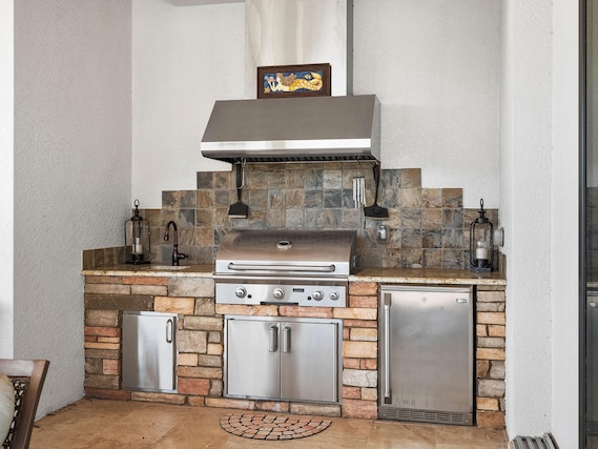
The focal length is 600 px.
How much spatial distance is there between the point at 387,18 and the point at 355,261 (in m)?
1.68

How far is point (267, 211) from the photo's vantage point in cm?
429

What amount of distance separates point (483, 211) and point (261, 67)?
1.75 meters

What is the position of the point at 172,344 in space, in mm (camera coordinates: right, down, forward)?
(-799, 759, 3783)

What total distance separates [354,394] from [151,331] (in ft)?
4.41

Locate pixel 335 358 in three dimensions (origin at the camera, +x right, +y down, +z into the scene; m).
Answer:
(0.22, 0.79, 3.54)

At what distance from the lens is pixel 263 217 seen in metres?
4.30

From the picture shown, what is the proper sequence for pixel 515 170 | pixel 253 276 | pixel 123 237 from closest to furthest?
1. pixel 515 170
2. pixel 253 276
3. pixel 123 237

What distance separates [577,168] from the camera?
2.48 metres

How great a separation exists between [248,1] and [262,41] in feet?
0.97

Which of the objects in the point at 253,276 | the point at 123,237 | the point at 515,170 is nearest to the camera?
the point at 515,170

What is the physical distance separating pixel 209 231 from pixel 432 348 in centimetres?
185

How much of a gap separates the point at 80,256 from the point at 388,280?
77.6 inches

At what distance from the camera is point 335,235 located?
3.89 metres

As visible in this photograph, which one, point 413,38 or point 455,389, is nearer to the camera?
point 455,389

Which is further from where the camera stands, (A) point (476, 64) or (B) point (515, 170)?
(A) point (476, 64)

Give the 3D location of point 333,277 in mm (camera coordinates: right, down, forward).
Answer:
(206, 312, 3542)

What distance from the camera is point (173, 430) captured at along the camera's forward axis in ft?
10.9

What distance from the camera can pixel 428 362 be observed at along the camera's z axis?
11.2ft

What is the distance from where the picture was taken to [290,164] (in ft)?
13.9

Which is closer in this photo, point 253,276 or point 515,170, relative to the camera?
point 515,170

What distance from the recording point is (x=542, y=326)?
9.52 ft

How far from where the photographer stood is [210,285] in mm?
3718
